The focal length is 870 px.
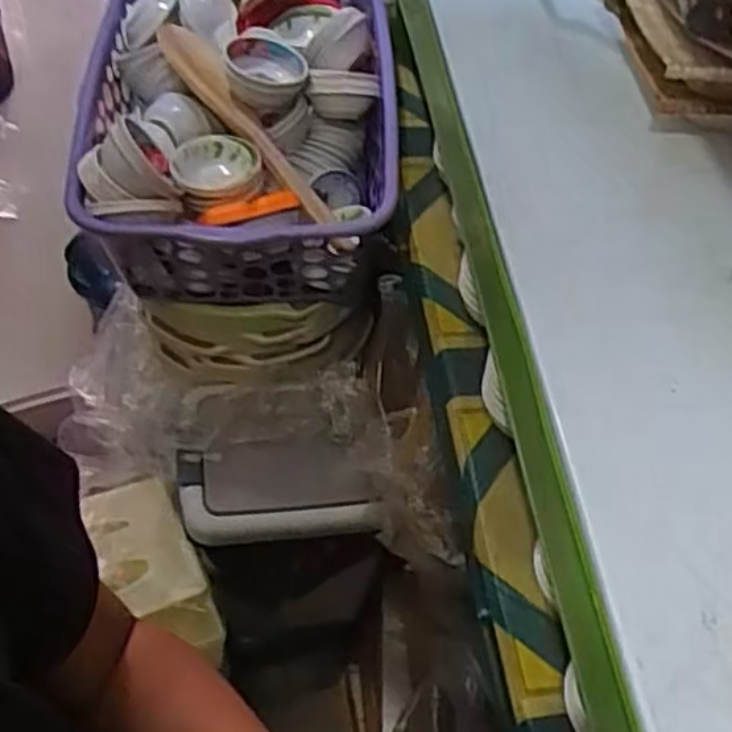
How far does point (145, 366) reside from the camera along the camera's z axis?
1.078 meters

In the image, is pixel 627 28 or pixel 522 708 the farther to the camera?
pixel 627 28

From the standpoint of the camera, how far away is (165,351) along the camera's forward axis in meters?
1.006

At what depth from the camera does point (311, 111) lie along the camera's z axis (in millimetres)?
957

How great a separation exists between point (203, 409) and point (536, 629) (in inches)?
18.85

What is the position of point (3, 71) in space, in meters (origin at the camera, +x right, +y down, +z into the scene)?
(-0.935, -0.759, 2.290)

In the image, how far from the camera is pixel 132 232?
2.678ft

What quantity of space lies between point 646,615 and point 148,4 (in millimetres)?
853

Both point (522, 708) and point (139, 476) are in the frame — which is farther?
point (139, 476)

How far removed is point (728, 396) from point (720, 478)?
0.223 feet

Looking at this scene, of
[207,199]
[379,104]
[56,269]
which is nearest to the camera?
[207,199]

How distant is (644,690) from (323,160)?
688 mm

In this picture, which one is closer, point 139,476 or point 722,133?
point 722,133

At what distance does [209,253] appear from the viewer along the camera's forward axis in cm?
85.2

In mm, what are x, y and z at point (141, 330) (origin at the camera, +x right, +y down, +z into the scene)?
(-277, -44, 1085)

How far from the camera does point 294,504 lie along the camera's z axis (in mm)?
904

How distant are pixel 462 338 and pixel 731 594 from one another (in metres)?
0.341

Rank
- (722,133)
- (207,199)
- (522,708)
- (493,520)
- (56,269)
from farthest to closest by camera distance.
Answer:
(56,269) > (207,199) > (722,133) > (493,520) > (522,708)

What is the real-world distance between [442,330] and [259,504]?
11.20 inches

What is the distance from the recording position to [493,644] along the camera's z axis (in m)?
0.622

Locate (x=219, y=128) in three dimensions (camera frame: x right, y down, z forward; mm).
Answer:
(-147, -239, 886)

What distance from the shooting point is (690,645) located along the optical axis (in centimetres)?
46.1

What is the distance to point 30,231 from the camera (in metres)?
2.015
